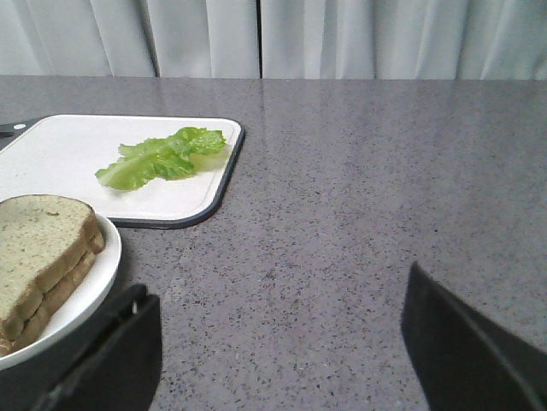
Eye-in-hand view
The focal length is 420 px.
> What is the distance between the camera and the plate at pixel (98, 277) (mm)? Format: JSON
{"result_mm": 357}
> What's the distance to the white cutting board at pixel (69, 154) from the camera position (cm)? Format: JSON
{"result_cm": 53.7}
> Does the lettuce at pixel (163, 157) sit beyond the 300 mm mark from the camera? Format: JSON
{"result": true}
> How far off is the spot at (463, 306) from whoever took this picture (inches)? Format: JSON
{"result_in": 3.7}
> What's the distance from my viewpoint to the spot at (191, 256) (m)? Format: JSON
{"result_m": 0.385}
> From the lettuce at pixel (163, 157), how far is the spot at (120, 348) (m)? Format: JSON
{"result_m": 0.417}
